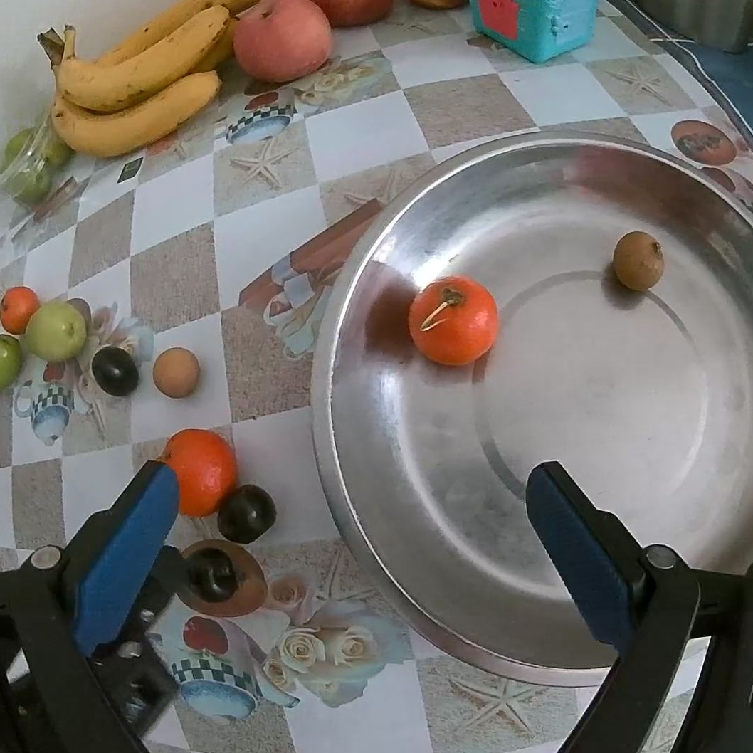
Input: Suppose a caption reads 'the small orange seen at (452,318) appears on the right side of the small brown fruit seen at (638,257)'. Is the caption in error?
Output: yes
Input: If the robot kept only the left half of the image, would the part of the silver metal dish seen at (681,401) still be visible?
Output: no
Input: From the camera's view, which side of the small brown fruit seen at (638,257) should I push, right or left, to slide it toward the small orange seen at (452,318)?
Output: right
